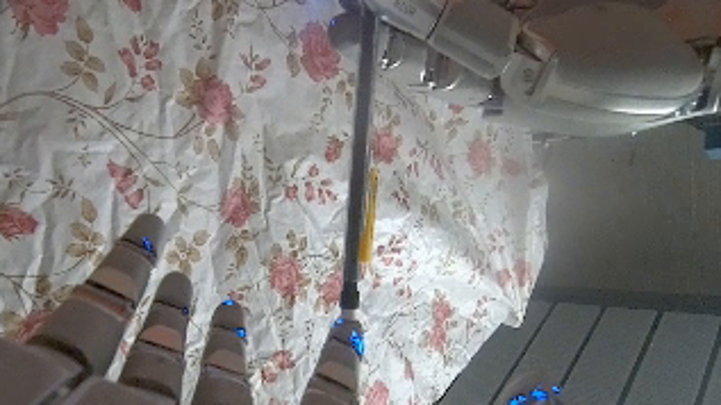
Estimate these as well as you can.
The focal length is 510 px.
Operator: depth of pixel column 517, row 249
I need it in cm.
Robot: 118.2 centimeters
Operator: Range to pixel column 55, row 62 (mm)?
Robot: 520 millimeters
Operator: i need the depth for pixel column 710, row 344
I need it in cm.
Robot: 176.4 centimeters
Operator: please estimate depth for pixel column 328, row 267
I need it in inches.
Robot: 29.9 inches
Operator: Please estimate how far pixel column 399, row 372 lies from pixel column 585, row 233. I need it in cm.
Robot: 147.0 centimeters
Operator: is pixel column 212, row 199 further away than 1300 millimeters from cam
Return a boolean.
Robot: False
